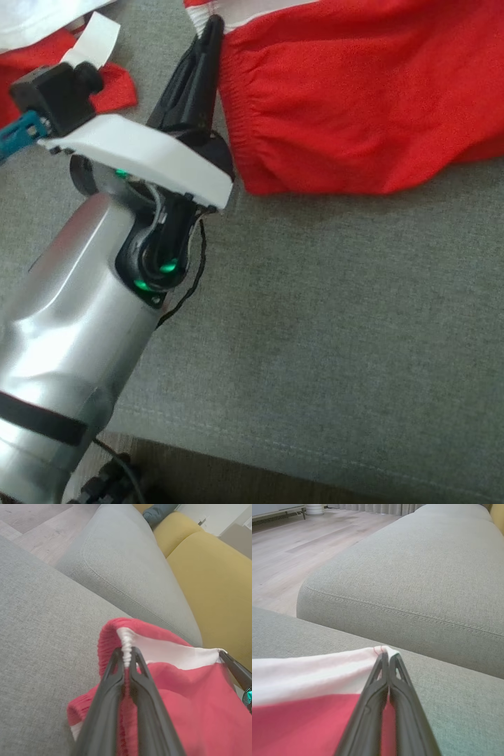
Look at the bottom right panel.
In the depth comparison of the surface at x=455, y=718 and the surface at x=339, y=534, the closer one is the surface at x=455, y=718.
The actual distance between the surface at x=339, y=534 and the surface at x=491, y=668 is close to 2150 mm.
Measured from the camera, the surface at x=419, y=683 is 156 mm away.
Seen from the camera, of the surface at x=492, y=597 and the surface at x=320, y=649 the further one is the surface at x=492, y=597.
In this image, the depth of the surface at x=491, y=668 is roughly 286 mm.
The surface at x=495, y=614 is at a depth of 292 mm.
